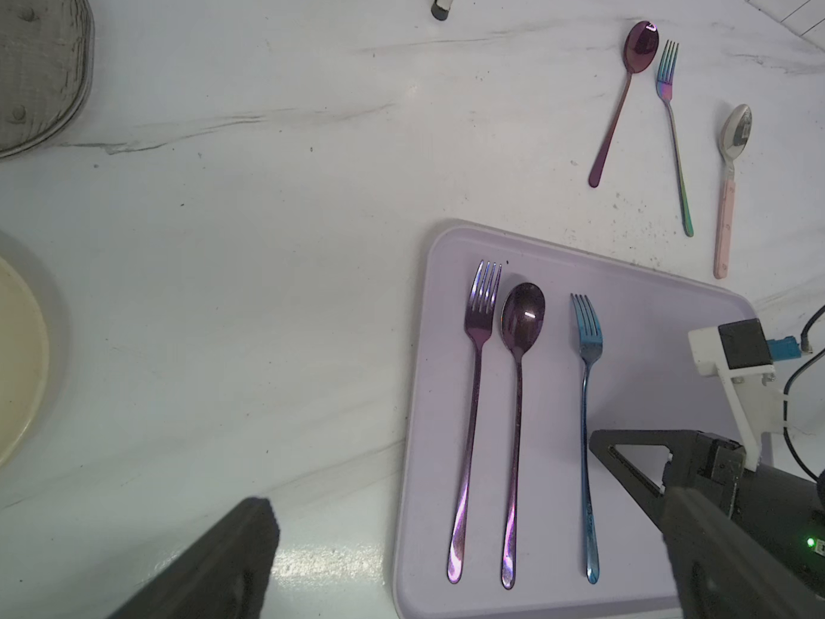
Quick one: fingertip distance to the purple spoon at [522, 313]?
The purple spoon at [522, 313] lies roughly 9.1in from the fingertips.

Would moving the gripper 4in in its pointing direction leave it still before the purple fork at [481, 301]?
yes

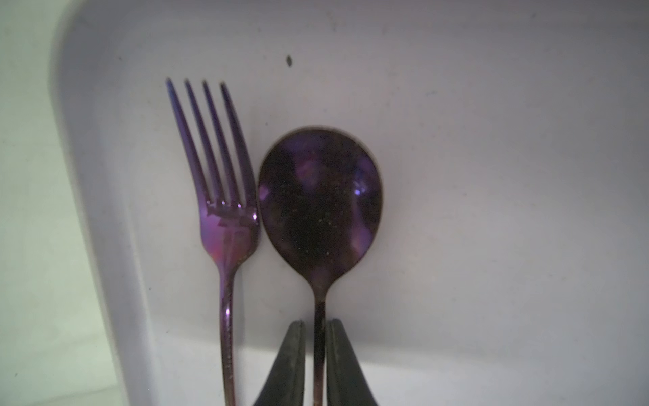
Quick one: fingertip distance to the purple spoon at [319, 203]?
The purple spoon at [319, 203] lies roughly 2.1in from the fingertips.

